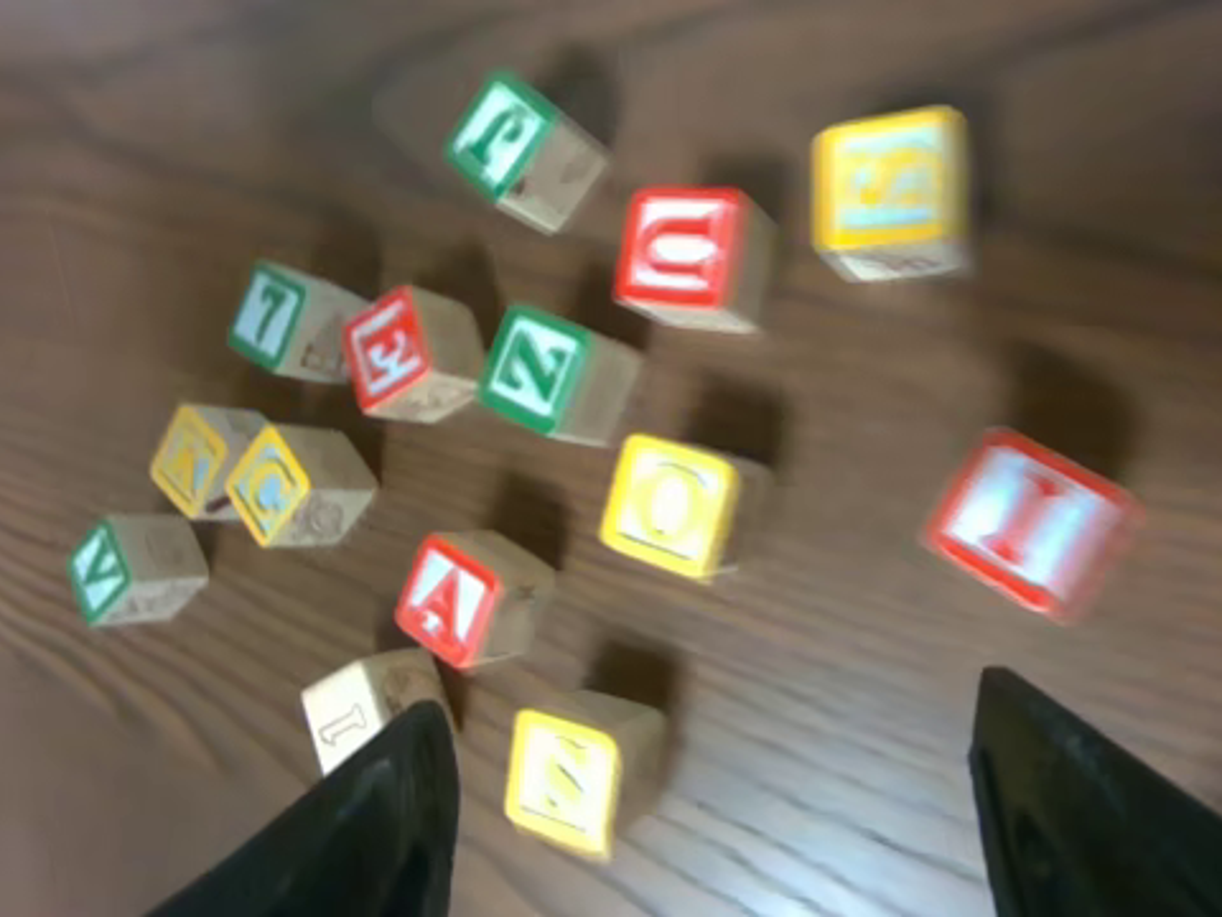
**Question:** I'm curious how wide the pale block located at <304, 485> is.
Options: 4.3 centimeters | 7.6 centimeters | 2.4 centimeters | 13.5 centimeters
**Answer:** 4.3 centimeters

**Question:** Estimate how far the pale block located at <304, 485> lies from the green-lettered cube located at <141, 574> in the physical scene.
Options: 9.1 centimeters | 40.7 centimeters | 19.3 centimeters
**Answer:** 9.1 centimeters

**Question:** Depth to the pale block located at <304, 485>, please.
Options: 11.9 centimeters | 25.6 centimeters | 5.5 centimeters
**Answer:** 25.6 centimeters

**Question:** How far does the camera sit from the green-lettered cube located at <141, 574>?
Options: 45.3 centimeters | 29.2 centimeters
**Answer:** 29.2 centimeters

